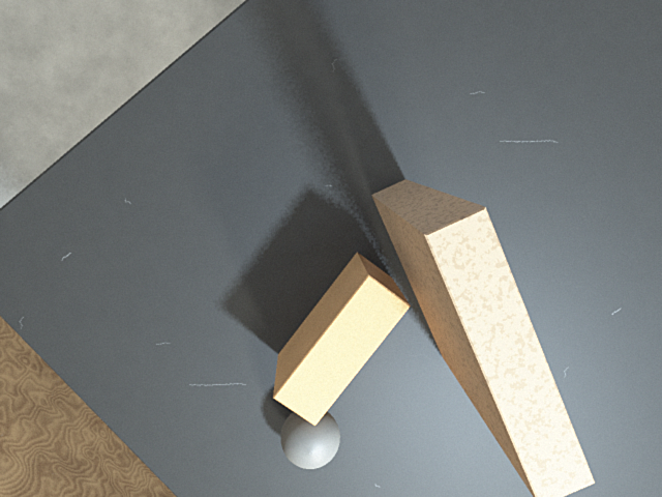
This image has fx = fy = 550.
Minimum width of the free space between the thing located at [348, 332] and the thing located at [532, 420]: 0.010 m
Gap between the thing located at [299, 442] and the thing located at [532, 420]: 0.090 m
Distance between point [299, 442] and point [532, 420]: 0.188 m
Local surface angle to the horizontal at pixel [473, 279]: 0°
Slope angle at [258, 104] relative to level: 0°
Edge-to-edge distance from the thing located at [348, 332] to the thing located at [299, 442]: 0.014 m
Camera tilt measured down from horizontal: 79°
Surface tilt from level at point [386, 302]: 0°
